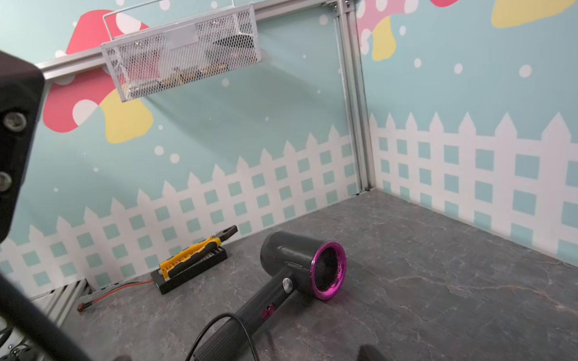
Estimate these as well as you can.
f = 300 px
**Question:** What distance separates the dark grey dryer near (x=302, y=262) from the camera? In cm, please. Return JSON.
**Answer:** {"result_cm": 40.9}

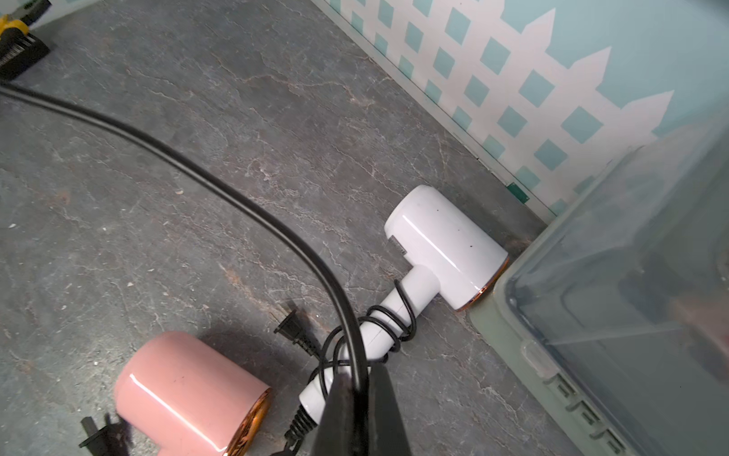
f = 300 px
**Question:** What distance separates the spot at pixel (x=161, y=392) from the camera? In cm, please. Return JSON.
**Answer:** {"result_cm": 23.4}

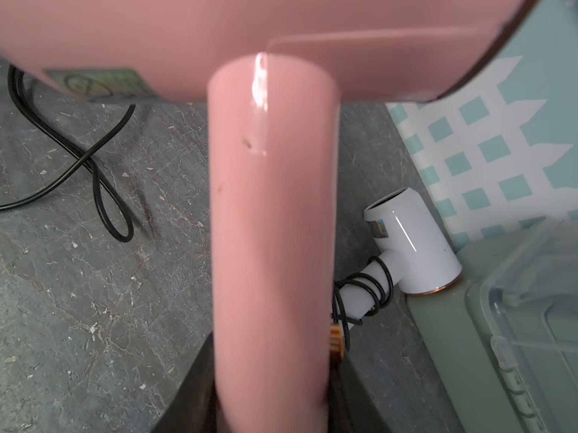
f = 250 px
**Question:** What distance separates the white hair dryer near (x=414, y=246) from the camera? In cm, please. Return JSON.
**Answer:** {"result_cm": 31.8}

